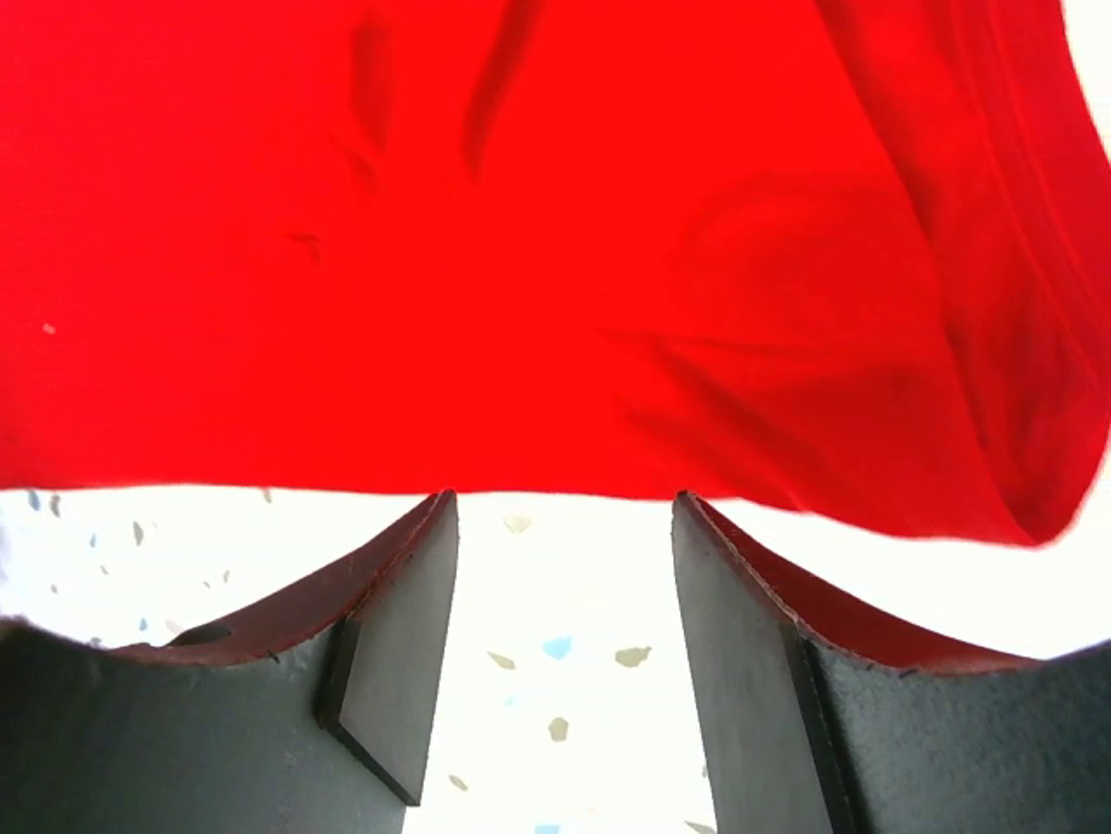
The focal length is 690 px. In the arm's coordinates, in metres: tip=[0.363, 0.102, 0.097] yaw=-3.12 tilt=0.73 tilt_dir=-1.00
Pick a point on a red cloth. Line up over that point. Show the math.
Red cloth: at (773, 252)
Where the gripper would land: (672, 423)
Error right in the picture ~ 0.028 m
Error up in the picture ~ 0.053 m
Picture right, in the arm's axes = (cos(yaw), sin(yaw)) = (cos(-3.12), sin(-3.12)) = (-1.000, -0.022)
Picture up, in the arm's axes = (-sin(yaw), cos(yaw)) = (0.022, -1.000)
Move = error right * picture right + error up * picture up = 0.028 * (-1.000, -0.022) + 0.053 * (0.022, -1.000) = (-0.027, -0.054) m
Goal = tip + move = (0.363, 0.102) + (-0.027, -0.054) = (0.336, 0.048) m
Length of the move = sqrt((-0.027)**2 + (-0.054)**2) = 0.060 m
Already lined up (within 0.02 m)? 0.060 >= 0.02, so no
